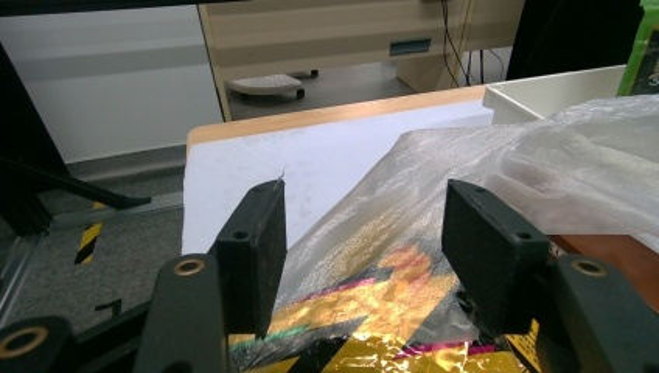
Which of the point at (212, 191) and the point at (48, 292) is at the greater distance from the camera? point at (48, 292)
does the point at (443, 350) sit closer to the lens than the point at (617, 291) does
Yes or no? no
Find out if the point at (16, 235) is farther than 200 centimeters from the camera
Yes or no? no
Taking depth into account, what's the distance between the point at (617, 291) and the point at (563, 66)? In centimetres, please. 160.6
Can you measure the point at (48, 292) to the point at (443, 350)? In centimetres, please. 127.9
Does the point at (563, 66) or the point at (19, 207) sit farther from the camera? point at (563, 66)
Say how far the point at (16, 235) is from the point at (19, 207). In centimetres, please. 14.1
